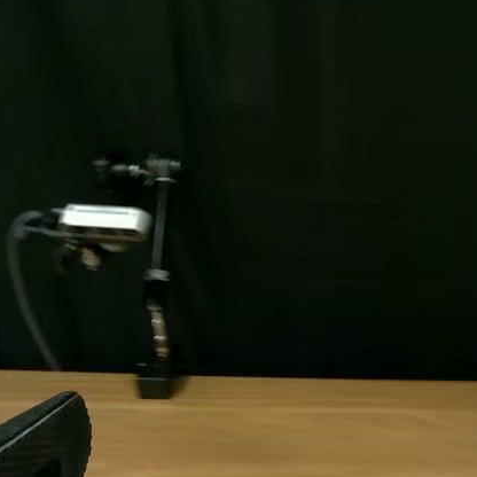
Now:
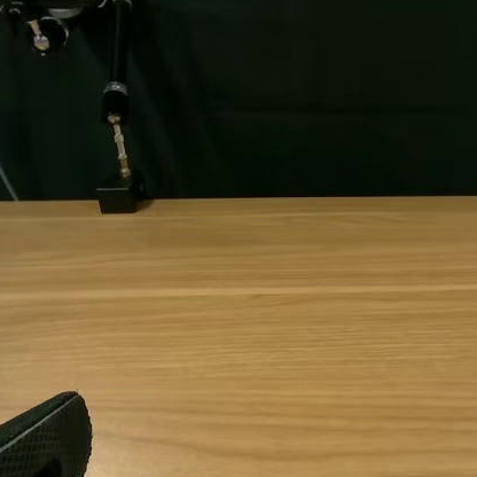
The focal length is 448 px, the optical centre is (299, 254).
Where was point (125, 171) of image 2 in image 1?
[162, 350]
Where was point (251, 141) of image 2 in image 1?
[285, 301]
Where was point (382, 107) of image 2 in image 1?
[416, 277]
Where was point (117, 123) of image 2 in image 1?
[155, 311]
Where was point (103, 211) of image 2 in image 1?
[140, 395]
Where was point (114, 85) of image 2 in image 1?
[155, 273]
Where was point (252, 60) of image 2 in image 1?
[289, 232]
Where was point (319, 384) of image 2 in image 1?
out of view
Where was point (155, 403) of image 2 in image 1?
out of view
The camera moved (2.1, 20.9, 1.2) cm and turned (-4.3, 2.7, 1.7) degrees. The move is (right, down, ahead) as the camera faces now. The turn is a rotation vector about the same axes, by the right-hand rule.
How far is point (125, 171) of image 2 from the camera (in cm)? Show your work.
In image 1: (162, 350)
Lens distortion: small
Without the rotation = (162, 350) rotated by (4.3, -2.7, -1.7) degrees = (143, 321)
Disparity in y = 321 − 171 = 150 px
Pixels from centre = 321 − 254 = 67 px
Depth = (focal length × move down − pixels from centre × move ahead) ÷ disparity = (448 × 20.9 − 67 × 1.2) ÷ 150 = (9363.2 − 80.4) ÷ 150 = 9282.8 ÷ 150 = 61.9 cm
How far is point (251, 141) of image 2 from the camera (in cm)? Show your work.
In image 1: (285, 301)
Lens distortion: small
Without the rotation = (285, 301) rotated by (4.3, -2.7, -1.7) degrees = (265, 268)
Disparity in y = 268 − 141 = 127 px
Pixels from centre = 268 − 254 = 14 px
Depth = (focal length × move down − pixels from centre × move ahead) ÷ disparity = (448 × 20.9 − 14 × 1.2) ÷ 127 = (9363.2 − 16.8) ÷ 127 = 9346.4 ÷ 127 = 73.6 cm
